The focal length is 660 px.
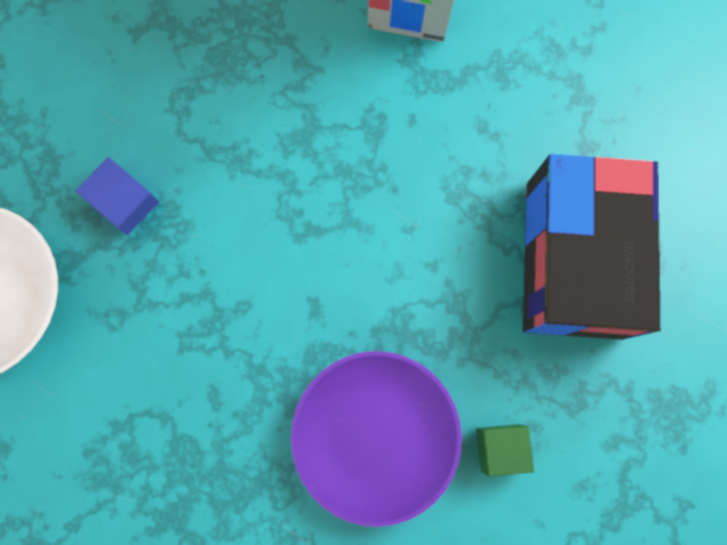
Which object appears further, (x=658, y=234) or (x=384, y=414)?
(x=384, y=414)

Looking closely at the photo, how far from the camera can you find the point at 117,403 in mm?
457

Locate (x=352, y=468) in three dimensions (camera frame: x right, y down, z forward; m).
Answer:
(-0.007, 0.132, 0.447)

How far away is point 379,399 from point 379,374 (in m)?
0.02

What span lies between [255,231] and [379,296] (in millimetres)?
103

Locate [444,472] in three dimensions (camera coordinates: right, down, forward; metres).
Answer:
(0.053, 0.132, 0.434)

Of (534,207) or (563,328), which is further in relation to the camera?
(534,207)

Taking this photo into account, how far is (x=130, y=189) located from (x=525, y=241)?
0.931 feet

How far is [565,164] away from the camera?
1.408 feet

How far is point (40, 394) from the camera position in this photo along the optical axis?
0.46m

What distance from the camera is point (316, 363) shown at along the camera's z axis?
0.46m

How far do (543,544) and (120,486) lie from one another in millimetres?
287

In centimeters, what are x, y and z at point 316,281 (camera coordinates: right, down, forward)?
(-3.4, 0.6, 47.5)

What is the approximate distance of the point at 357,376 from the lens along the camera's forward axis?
0.45 meters

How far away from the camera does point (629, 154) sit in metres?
0.50

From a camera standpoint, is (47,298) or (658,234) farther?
(47,298)

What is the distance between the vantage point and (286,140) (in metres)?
0.50

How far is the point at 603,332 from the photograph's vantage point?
17.08 inches

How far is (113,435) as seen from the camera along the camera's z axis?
45.3 cm

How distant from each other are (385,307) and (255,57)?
0.22 m

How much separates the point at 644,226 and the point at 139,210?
1.119 feet
